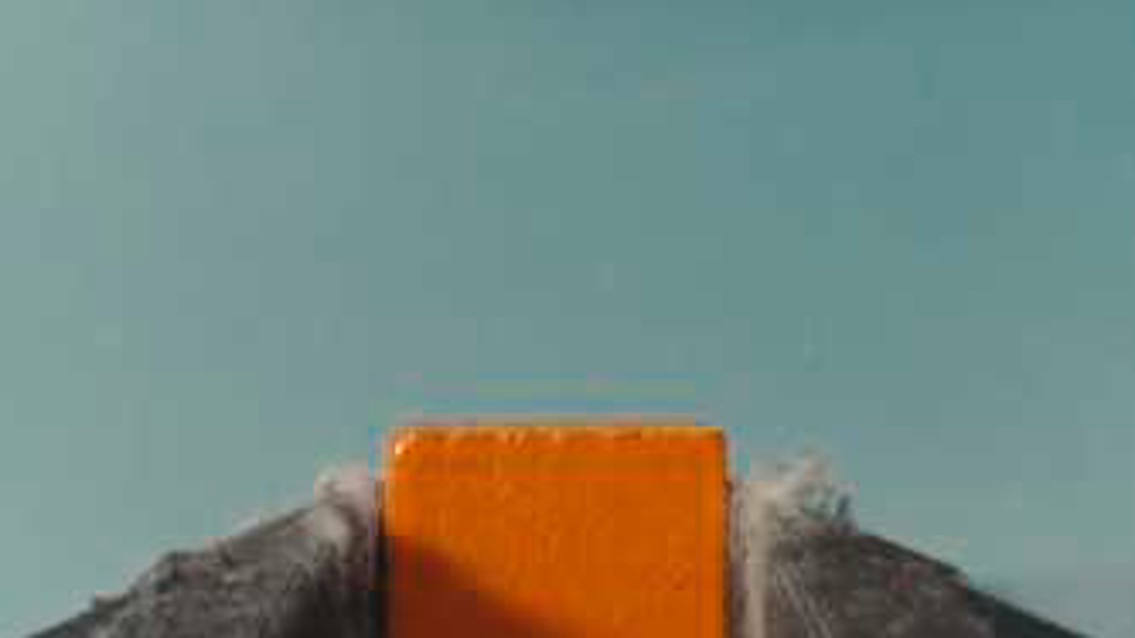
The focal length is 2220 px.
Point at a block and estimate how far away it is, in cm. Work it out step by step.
Pixel: (553, 547)
Edges: (386, 600), (724, 600)
Apparent size = 724 - 386 = 338 px
Physical size ~ 2.3 cm
Distance from the camera = focal length * physical size / apparent size = 2220 * 2.3 / 338 = 15.1 cm
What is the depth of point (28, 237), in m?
0.33
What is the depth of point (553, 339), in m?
0.32
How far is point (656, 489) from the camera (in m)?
0.15
